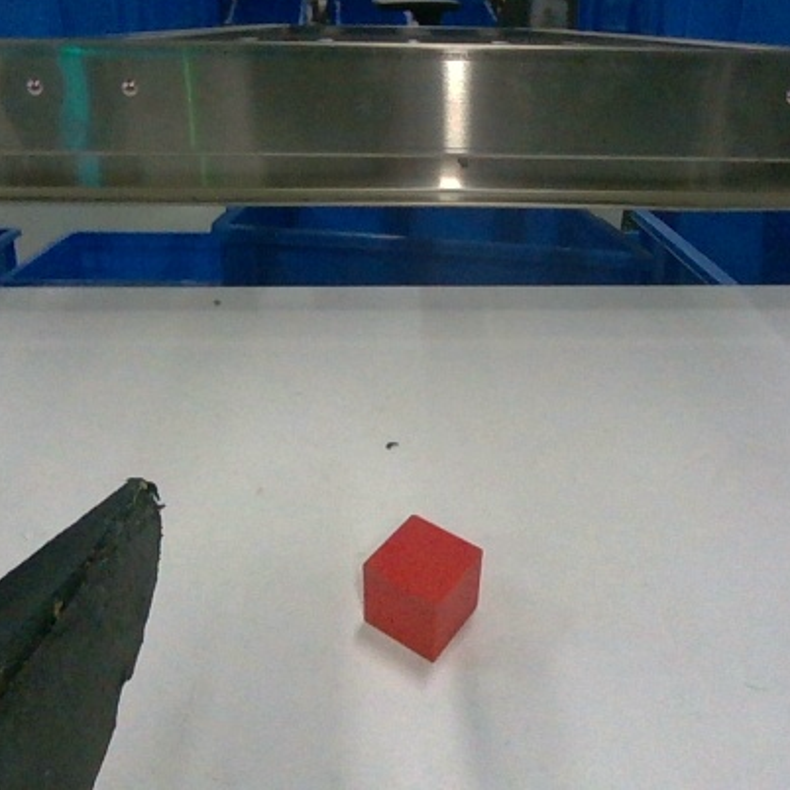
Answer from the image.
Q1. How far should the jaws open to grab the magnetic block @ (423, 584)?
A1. roughly 4.9cm

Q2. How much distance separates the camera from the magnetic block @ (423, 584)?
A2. Depth: 30.1cm.

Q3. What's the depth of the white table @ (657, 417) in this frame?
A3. Around 45.2cm.

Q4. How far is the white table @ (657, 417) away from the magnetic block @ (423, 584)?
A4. 20.8cm

